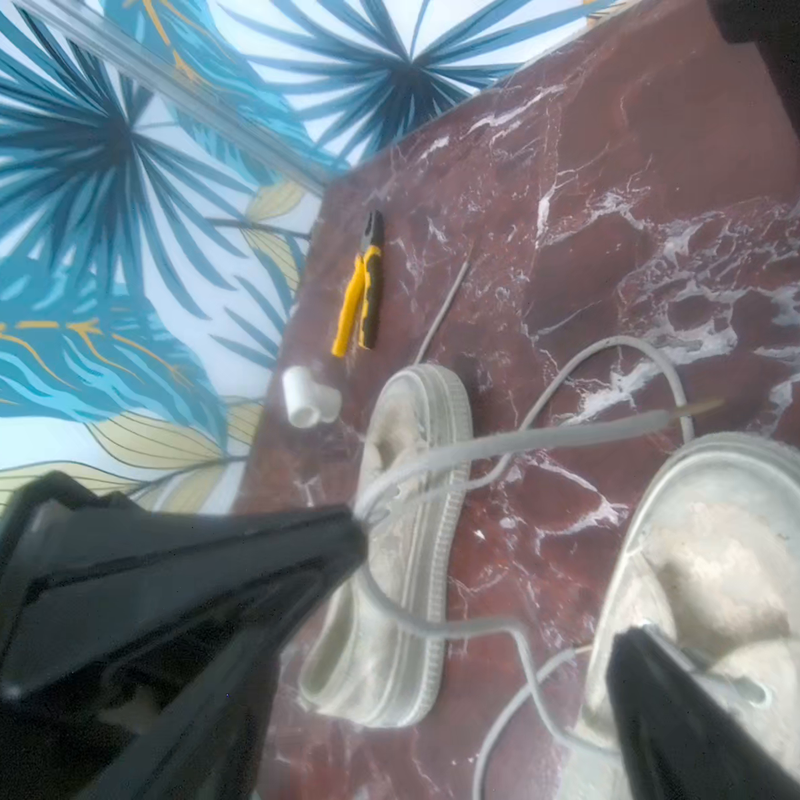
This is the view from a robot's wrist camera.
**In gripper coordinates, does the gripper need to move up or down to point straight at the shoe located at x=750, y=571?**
down

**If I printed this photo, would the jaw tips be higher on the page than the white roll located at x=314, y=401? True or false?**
false

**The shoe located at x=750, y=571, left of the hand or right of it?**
right

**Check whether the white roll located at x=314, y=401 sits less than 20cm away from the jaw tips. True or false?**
false

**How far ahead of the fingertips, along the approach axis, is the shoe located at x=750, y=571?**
7.2cm

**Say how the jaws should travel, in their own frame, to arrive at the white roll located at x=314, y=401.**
14.0cm to the left, then 14.0cm down, then 37.5cm forward

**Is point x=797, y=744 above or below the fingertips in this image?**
below

